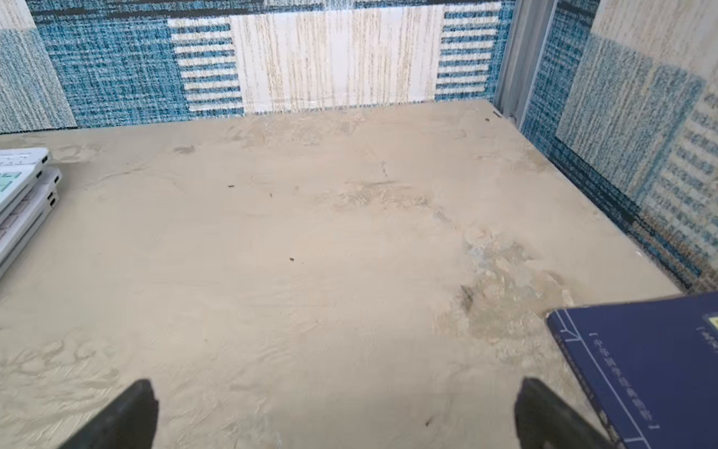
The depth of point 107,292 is 250 millimetres.
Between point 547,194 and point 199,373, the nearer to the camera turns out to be point 199,373.
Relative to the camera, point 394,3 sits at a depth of 413 millimetres.
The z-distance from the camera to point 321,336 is 234 millimetres.
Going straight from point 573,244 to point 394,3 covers 305 millimetres.
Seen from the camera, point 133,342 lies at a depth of 224 millimetres.
